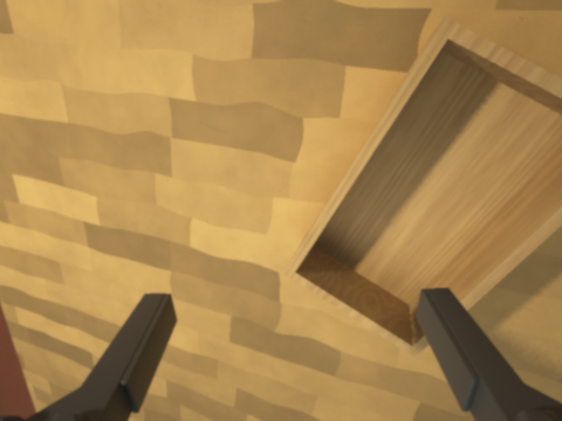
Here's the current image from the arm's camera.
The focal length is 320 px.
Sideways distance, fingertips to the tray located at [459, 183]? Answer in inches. 3.7 in right
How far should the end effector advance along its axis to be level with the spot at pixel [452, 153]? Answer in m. 0.090 m
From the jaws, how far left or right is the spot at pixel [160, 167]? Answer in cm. 9.8 cm left
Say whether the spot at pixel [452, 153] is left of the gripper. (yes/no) no
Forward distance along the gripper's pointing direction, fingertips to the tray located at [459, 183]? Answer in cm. 8.7 cm
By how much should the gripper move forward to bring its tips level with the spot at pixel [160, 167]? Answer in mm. 147 mm
